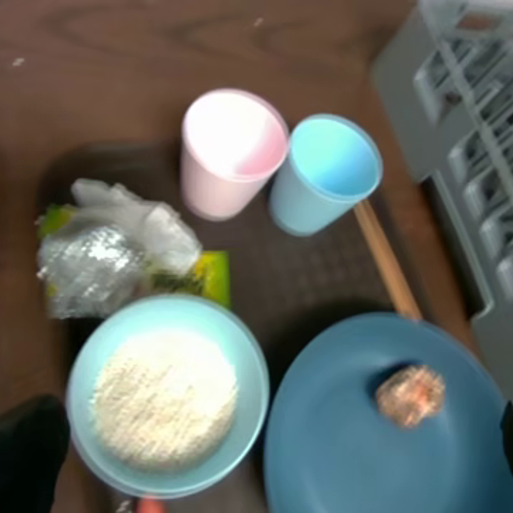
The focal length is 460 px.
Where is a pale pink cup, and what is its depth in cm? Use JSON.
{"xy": [234, 127], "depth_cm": 36.2}
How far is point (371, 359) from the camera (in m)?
0.382
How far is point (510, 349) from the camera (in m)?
0.403
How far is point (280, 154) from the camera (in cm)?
34.1
